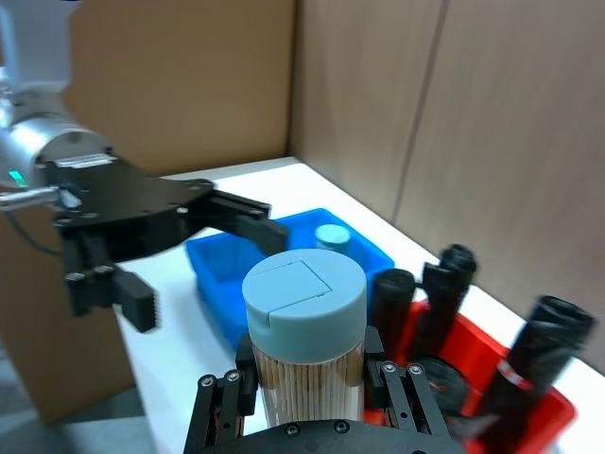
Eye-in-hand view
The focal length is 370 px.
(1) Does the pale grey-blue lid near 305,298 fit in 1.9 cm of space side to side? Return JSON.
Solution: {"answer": false}
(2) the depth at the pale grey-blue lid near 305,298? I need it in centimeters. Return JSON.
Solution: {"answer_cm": 12.7}
